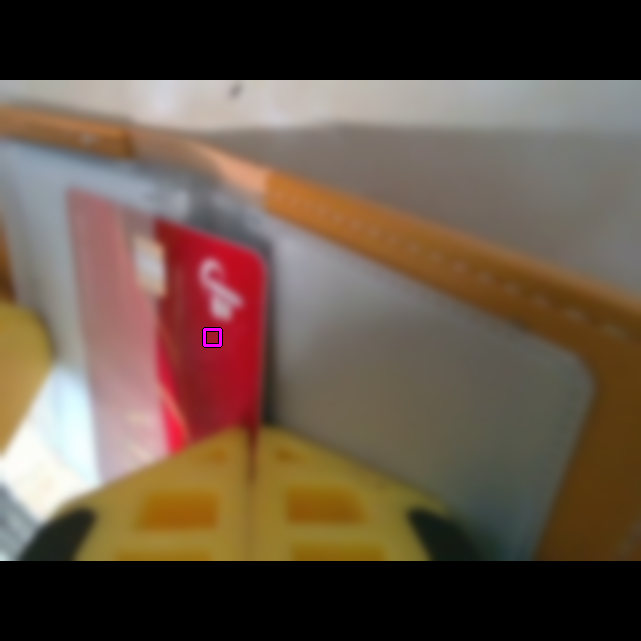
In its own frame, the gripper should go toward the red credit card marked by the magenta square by 0.007 metres left and 0.022 metres up.
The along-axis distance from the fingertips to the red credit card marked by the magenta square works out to 0.006 metres.
